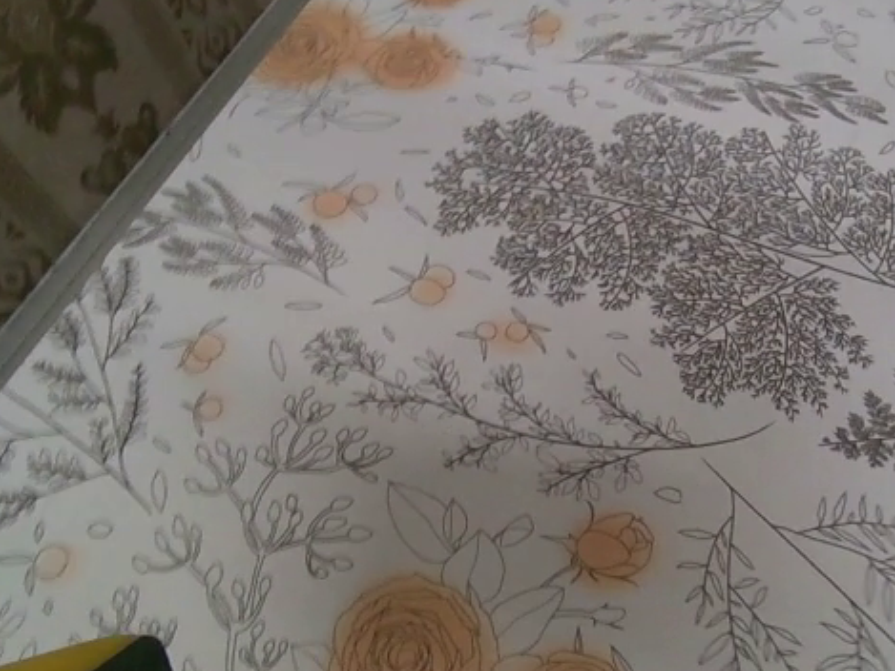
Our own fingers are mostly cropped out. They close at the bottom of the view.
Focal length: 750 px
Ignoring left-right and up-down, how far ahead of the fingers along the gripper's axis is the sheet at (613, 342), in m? 0.130
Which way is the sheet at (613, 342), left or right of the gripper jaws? right
